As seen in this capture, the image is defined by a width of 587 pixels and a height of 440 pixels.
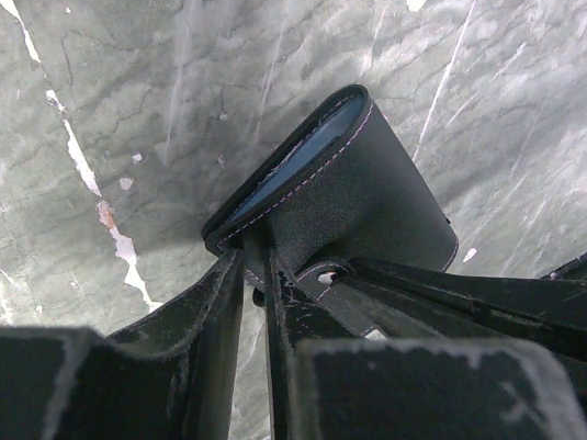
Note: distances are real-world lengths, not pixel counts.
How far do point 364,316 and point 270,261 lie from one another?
0.06 meters

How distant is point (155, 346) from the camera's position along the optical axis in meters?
0.07

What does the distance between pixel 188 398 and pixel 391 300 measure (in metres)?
0.09

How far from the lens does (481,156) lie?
8.20 inches

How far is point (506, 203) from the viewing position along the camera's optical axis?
0.806 feet

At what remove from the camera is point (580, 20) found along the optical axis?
0.19 m

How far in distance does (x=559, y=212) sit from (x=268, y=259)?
0.775 feet

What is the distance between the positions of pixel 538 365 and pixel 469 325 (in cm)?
10.3

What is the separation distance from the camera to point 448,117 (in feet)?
0.60

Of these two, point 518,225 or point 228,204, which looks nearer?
point 228,204

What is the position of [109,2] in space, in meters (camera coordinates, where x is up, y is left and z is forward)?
(0.053, 0.045, 0.100)

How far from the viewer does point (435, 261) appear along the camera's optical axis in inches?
7.78

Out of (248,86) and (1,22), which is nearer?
(1,22)

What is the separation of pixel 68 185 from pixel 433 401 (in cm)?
11.7

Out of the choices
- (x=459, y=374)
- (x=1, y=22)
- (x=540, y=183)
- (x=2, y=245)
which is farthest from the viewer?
(x=540, y=183)

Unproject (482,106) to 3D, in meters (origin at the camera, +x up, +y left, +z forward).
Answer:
(0.049, -0.082, 0.189)

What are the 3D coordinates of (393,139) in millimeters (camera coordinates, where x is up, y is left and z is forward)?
(28, -35, 152)

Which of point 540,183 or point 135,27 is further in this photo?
point 540,183

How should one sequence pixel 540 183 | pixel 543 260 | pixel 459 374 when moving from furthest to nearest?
1. pixel 543 260
2. pixel 540 183
3. pixel 459 374

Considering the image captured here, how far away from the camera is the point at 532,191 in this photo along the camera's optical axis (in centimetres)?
25.2

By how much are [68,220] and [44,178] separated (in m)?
0.02

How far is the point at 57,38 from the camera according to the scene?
9.8cm

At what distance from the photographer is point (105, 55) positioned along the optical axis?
0.11 m
